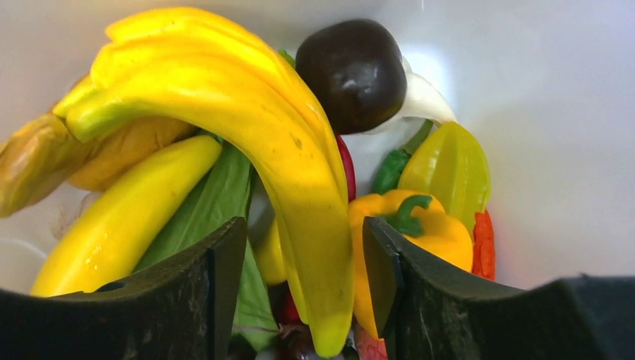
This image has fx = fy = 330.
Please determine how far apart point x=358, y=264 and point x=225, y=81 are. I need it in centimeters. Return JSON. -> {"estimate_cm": 10.8}
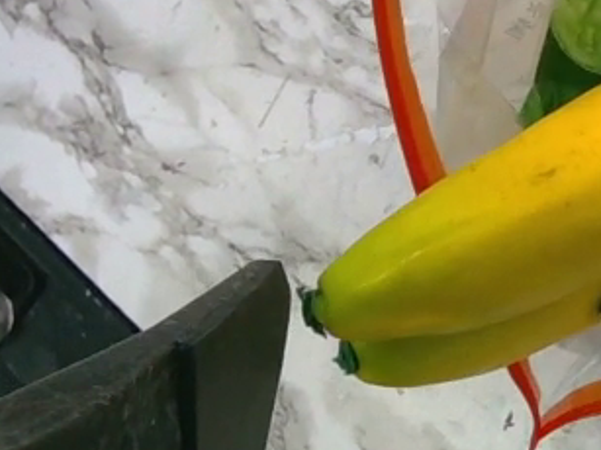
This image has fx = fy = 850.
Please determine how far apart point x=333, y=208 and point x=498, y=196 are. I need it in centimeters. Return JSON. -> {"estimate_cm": 28.9}
